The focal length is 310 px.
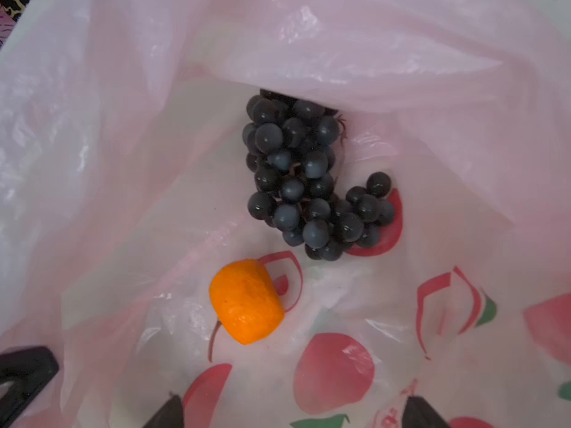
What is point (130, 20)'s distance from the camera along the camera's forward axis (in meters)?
0.11

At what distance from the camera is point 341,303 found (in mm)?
219

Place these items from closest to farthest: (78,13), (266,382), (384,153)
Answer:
(78,13) → (266,382) → (384,153)

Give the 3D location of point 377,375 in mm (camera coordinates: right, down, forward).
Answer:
(63, 103, 201)

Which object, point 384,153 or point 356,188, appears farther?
point 384,153

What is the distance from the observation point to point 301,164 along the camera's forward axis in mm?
206

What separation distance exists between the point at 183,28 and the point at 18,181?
74mm

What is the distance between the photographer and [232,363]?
0.740 feet

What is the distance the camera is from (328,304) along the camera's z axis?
0.22 m

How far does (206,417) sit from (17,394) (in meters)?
0.12

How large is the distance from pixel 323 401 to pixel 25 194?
19.7 cm

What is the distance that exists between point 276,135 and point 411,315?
145mm

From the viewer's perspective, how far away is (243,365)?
0.733ft

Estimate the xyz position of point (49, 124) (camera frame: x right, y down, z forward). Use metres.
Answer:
(-0.079, -0.028, 0.108)

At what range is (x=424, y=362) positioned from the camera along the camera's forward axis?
195mm

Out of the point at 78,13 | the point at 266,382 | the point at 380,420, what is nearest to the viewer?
the point at 78,13

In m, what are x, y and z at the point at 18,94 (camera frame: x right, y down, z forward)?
(-0.086, -0.036, 0.105)

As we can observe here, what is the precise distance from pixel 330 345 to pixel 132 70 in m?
0.19

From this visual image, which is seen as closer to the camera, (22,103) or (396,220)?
(22,103)

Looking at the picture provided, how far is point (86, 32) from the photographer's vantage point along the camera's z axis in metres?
0.10

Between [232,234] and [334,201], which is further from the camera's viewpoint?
[232,234]

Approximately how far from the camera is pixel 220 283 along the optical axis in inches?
7.76

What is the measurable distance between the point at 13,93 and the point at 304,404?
216mm
